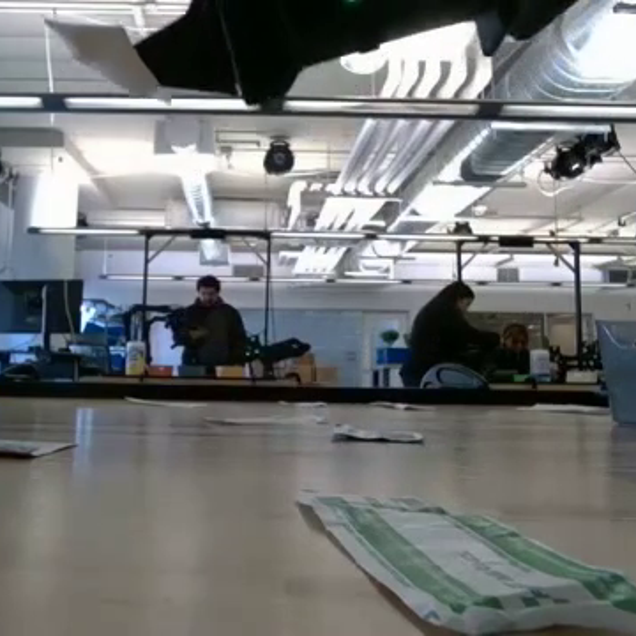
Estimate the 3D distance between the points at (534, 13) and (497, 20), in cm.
5.6
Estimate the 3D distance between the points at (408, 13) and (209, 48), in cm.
10.4
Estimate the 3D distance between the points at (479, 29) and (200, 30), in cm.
15.1
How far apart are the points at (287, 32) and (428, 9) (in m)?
0.102
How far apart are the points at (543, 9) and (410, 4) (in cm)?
8.9
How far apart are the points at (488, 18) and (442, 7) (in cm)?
2.5
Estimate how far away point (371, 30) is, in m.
0.296
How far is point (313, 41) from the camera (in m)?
0.299
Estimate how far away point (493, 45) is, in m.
0.304
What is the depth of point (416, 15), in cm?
29.4
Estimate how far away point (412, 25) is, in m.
0.301
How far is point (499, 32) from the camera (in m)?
0.292
